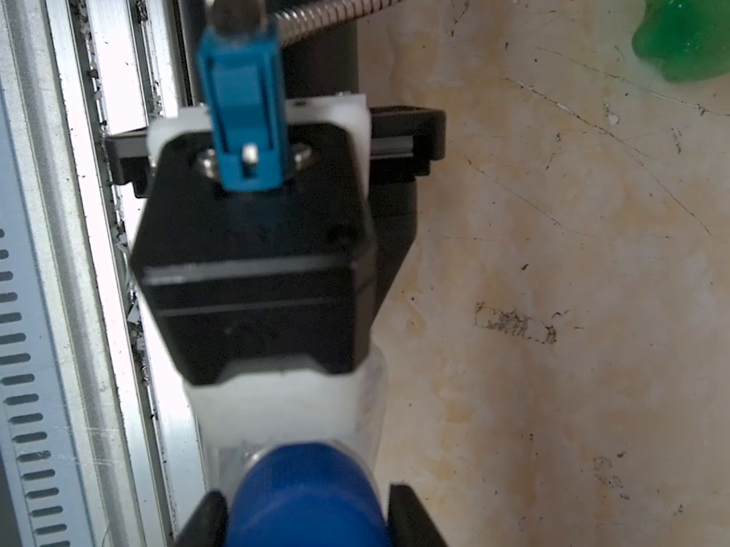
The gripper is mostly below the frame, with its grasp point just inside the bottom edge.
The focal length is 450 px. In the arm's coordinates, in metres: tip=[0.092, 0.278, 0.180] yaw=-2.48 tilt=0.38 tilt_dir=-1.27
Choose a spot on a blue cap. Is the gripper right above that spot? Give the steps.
Blue cap: at (307, 542)
Going straight down, the gripper lands at: (312, 520)
Error right in the picture ≈ -0.004 m
Error up in the picture ≈ 0.009 m, after correcting for the viewing angle (in raw pixels, the point is below the landing spot)
Picture right, in the arm's axes = (cos(yaw), sin(yaw)) = (cos(-2.48), sin(-2.48)) = (-0.789, -0.614)
Picture up, in the arm's axes = (-sin(yaw), cos(yaw)) = (0.614, -0.789)
Move = error right * picture right + error up * picture up = -0.004 * (-0.789, -0.614) + 0.009 * (0.614, -0.789) = (0.009, -0.005) m
Target = tip + move = (0.092, 0.278) + (0.009, -0.005) = (0.101, 0.273) m
Distance to move = sqrt(0.009^2 + (-0.005)^2) = 0.010 m
Lined up (within 0.02 m)? 0.010 < 0.02, so yes
